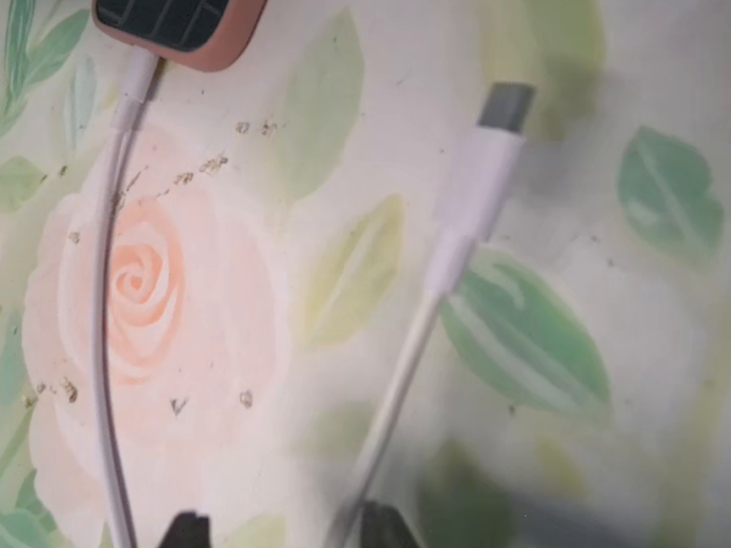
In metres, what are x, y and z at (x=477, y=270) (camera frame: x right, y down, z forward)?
(0.020, -0.001, 0.114)

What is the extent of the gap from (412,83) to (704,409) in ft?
0.25

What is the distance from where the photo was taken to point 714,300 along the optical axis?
9.7cm

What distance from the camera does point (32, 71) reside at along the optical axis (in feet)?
0.70

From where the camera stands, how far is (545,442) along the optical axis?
10.5 centimetres

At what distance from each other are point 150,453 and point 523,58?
4.96 inches

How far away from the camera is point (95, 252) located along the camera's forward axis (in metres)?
0.17

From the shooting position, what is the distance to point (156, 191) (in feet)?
0.53

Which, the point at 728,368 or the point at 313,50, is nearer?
the point at 728,368

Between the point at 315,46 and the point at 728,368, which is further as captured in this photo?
the point at 315,46

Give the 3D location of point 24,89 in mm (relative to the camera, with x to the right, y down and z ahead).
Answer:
(-144, -72, 213)

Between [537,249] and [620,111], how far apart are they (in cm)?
2.6

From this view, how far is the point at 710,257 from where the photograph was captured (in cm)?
9.8

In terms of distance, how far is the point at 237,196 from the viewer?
0.481ft

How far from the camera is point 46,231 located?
189 millimetres

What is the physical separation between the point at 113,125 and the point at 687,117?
0.15 metres

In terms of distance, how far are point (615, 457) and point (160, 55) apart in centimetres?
14.3

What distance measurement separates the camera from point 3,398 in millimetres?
188

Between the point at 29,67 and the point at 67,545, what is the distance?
17.2cm

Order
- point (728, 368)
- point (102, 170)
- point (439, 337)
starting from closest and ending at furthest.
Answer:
point (728, 368) → point (439, 337) → point (102, 170)

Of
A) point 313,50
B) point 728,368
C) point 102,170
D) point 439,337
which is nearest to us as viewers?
point 728,368

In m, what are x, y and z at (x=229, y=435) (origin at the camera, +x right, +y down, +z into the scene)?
(-0.033, 0.035, 0.137)

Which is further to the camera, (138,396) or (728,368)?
(138,396)
